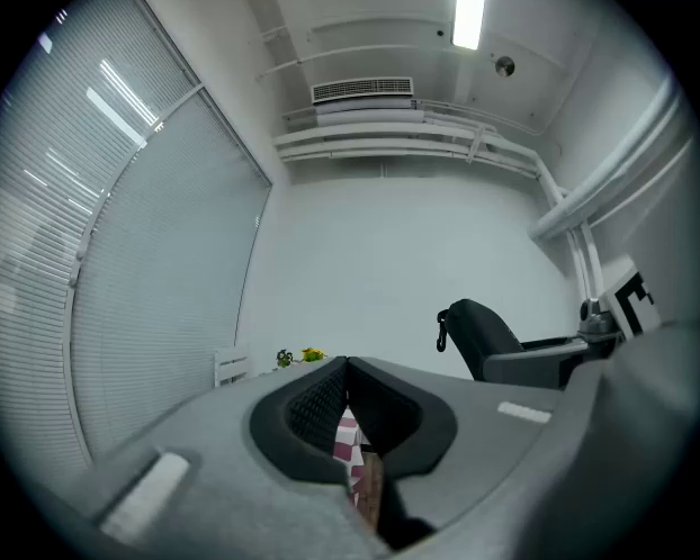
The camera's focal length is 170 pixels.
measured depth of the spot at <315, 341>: 132 centimeters
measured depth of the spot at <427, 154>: 138 centimeters
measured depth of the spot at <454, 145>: 124 centimeters
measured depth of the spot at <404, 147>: 138 centimeters
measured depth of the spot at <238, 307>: 119 centimeters
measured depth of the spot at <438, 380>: 7 centimeters
